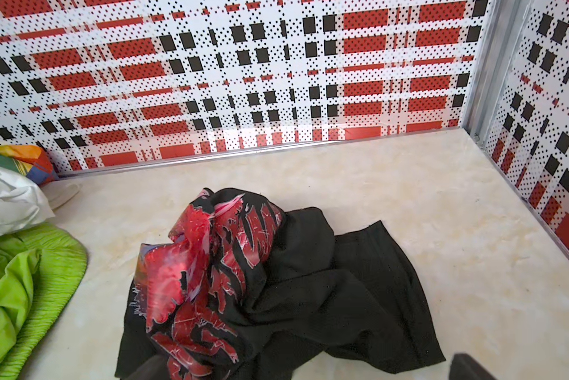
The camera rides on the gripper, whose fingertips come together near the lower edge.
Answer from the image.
[request] distance camera the cloth near (297, 296)
A rough figure will do. Write numbers in words.
[reply] Twenty-five centimetres.
[request] Lateral offset, tool tip to the cloth near (297, 296)? A rough figure will do. Write numbers in words.
[reply] One centimetre to the left.
